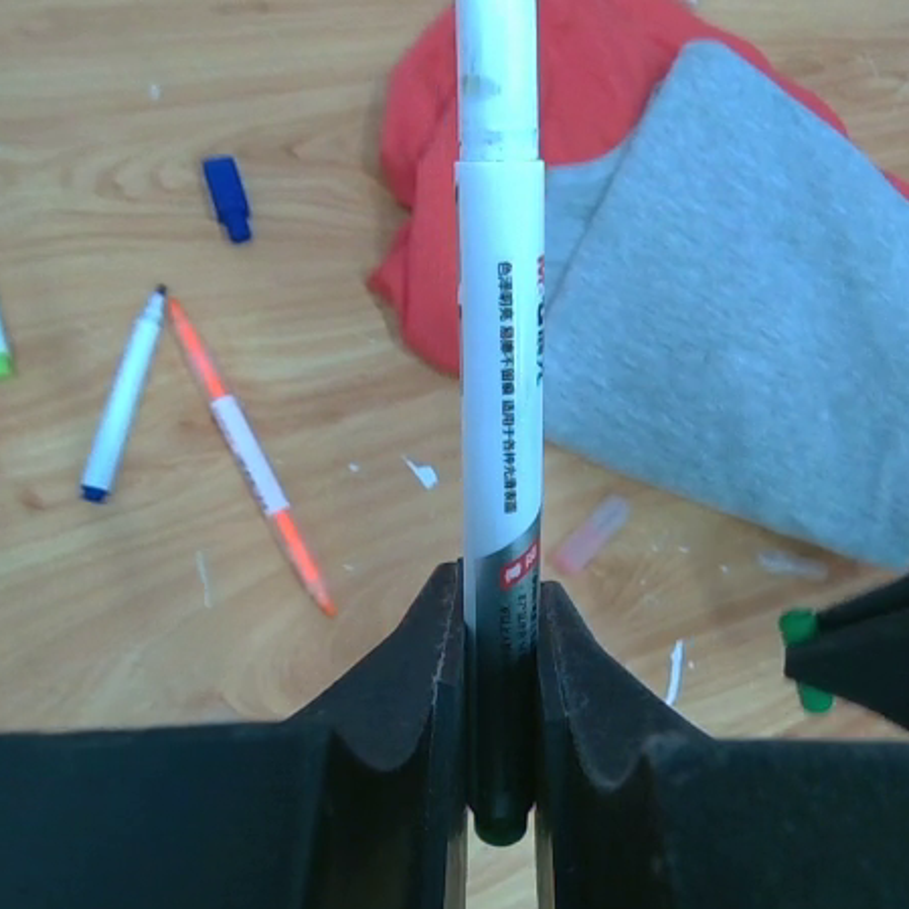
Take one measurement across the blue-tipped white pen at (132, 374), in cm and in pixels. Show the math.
Actual size ≈ 8.6 cm
Edge pixels: (90, 501), (162, 286)
Size in pixels = √((162 - 90)² + (501 - 286)²) = 227 px
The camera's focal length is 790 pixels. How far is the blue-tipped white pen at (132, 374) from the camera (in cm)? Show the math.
Distance from the camera = focal length · actual size / size in pixels = 790 · 8.6 / 227 = 29.9 cm
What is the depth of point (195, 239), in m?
0.315
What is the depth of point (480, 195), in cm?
8.4
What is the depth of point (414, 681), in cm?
9.4
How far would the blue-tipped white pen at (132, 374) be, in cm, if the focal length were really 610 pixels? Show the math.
Distance from the camera = focal length · actual size / size in pixels = 610 · 8.6 / 227 = 23.1 cm
